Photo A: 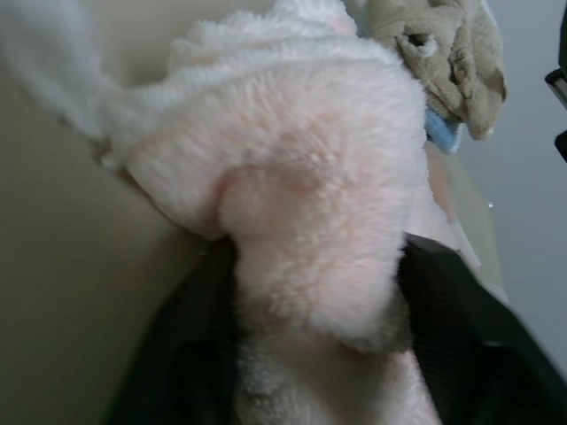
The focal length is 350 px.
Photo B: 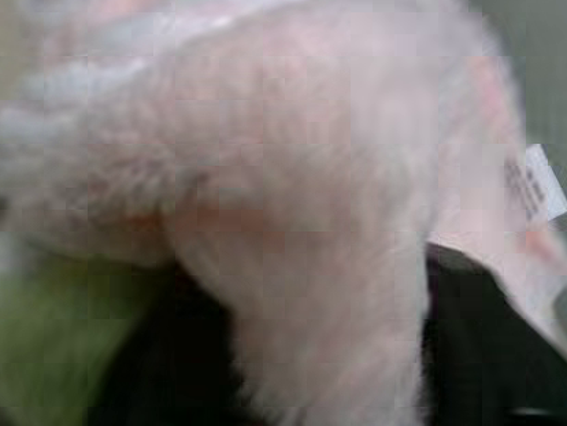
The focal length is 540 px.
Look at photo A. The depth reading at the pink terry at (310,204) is 6.9cm.
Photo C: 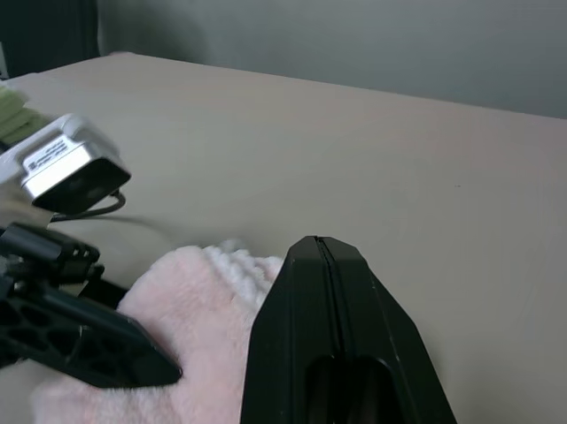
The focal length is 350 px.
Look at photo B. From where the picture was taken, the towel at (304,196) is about 5.7cm away.
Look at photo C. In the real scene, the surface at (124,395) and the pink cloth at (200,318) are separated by 3.9cm, point to point.
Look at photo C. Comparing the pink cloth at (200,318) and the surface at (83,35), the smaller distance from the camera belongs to the pink cloth at (200,318).
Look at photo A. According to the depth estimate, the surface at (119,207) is 8.0cm from the camera.
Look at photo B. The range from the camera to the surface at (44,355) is 8.7cm.
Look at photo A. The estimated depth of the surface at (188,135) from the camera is 7.1cm.
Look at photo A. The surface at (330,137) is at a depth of 6.8cm.
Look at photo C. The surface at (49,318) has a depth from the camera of 13.1cm.
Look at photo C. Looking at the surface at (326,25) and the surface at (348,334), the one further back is the surface at (326,25).
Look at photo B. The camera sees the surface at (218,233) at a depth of 6.3cm.
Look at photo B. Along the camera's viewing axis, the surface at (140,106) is 6.0cm out.
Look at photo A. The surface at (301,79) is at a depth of 6.8cm.
